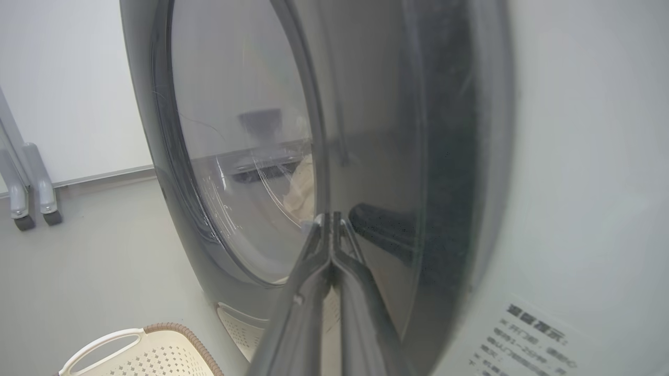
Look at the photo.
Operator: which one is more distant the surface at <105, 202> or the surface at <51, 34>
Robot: The surface at <105, 202>
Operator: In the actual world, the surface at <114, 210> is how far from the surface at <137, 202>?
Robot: ~7.3 cm
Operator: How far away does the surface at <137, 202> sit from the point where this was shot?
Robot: ~93.6 cm
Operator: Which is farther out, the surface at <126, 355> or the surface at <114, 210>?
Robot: The surface at <114, 210>
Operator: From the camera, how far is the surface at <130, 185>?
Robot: ~103.1 cm
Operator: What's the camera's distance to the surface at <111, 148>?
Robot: ~94.8 cm
